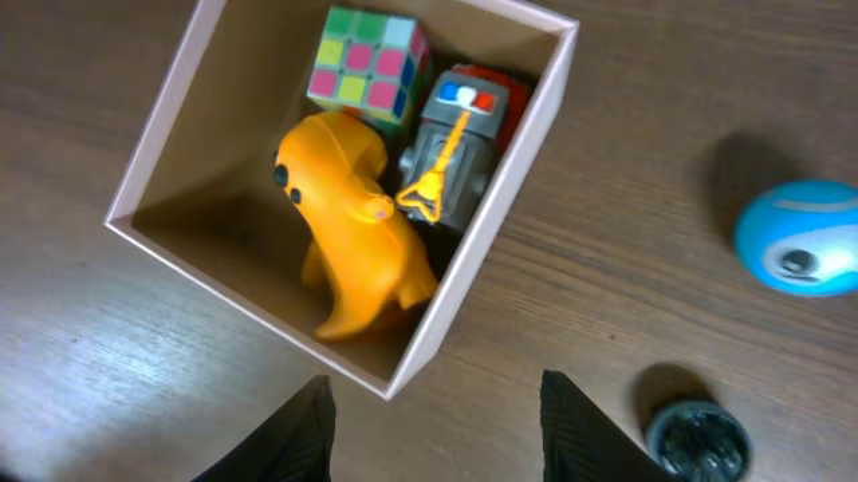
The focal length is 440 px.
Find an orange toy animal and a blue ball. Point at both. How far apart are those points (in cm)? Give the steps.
Orange toy animal: pixel (368, 252), depth: about 23.8 cm
Blue ball: pixel (797, 232), depth: about 20.6 cm
Offset across the image: about 20.9 cm
Depth offset = 23.8 - 20.6 = 3.2 cm
Total distance = sqrt(offset across the image^2 + depth offset^2) = sqrt(20.9^2 + 3.2^2) = 21.1 cm
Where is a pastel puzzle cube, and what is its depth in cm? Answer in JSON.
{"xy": [370, 78], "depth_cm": 25.8}
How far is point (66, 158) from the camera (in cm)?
38.4
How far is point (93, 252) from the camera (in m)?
0.37
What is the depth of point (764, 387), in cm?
25.3
